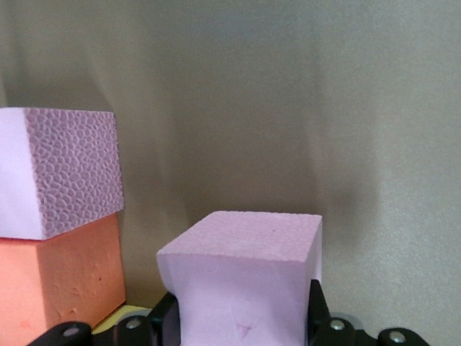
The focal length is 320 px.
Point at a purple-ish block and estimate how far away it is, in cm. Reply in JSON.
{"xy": [61, 168], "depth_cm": 15.4}
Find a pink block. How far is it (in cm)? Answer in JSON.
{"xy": [241, 300], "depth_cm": 12.2}
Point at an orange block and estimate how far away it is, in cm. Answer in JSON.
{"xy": [58, 283], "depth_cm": 15.8}
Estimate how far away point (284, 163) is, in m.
0.17
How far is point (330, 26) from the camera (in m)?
0.16
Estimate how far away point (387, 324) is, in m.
0.18
